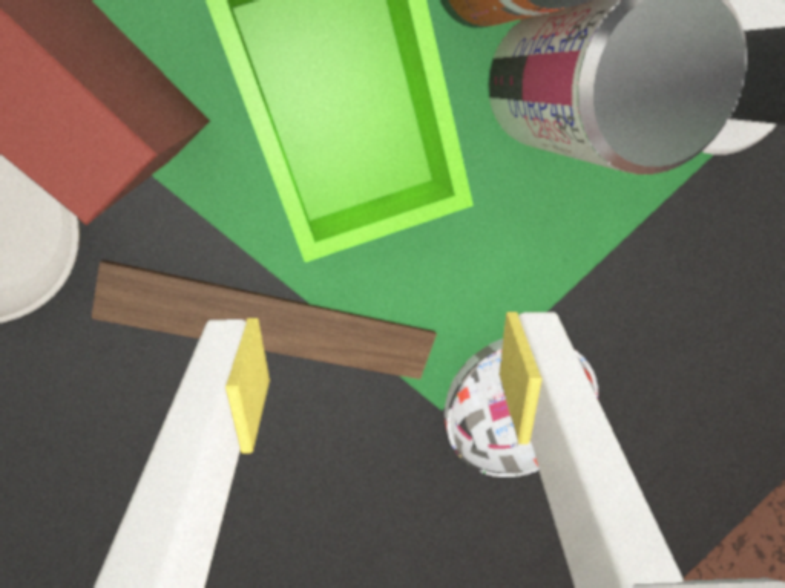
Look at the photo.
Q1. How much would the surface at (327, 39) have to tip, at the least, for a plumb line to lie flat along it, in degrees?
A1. 90

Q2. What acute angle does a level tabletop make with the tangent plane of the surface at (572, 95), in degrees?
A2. 88

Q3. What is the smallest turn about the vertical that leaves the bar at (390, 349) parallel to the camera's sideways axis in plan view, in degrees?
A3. 18

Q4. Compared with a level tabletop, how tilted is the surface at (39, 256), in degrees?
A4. 0

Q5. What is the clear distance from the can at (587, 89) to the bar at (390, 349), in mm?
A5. 130

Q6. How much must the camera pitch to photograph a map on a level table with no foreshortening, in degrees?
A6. 24

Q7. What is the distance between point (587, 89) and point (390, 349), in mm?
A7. 200

